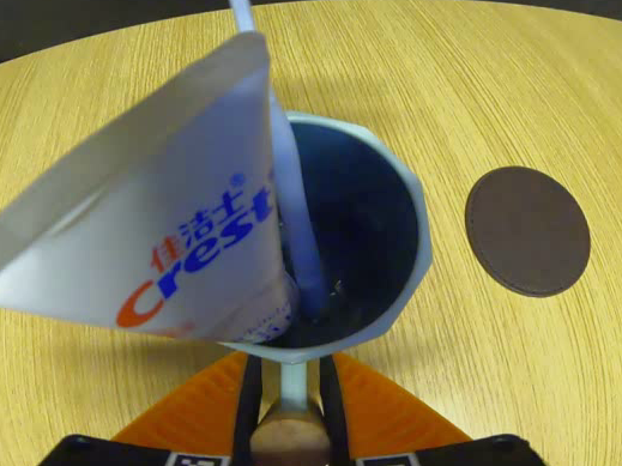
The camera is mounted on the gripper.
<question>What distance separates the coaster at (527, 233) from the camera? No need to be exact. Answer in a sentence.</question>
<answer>From the viewpoint of this photo, the coaster at (527, 233) is 11 in away.</answer>
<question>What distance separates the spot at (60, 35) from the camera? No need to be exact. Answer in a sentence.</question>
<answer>From the viewpoint of this photo, the spot at (60, 35) is 12 in away.</answer>
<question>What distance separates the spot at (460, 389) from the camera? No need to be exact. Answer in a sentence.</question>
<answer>From the viewpoint of this photo, the spot at (460, 389) is 9 in away.</answer>
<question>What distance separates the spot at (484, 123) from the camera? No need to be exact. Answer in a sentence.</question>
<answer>From the viewpoint of this photo, the spot at (484, 123) is 13 in away.</answer>
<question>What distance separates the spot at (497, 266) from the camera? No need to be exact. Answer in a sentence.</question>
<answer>From the viewpoint of this photo, the spot at (497, 266) is 11 in away.</answer>
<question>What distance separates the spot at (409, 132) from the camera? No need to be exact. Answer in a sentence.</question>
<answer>From the viewpoint of this photo, the spot at (409, 132) is 12 in away.</answer>
